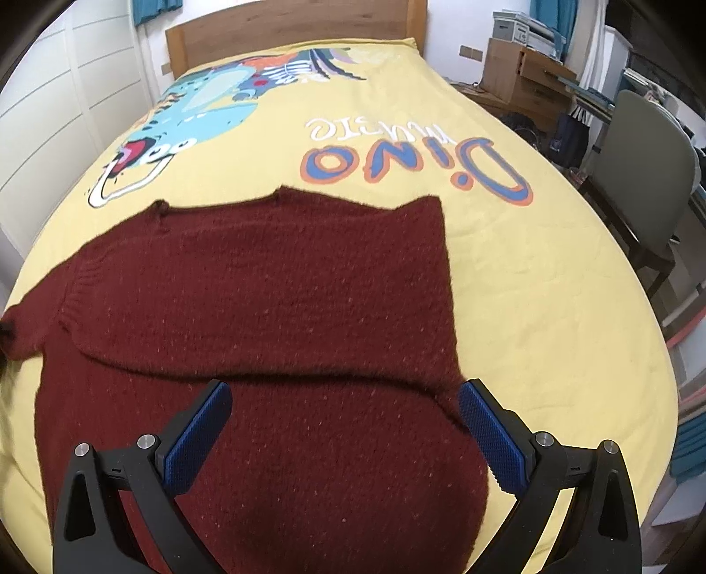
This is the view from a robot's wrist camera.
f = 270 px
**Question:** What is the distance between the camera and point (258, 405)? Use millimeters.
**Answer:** 172 millimeters

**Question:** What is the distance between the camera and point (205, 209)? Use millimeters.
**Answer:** 280 millimeters

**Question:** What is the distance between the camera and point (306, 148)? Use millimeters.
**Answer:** 369 millimeters

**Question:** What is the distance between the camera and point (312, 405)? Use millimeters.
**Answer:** 174 millimeters

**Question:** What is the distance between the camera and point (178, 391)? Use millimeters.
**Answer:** 174 millimeters

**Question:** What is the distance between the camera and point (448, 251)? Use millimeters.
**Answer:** 253 millimeters

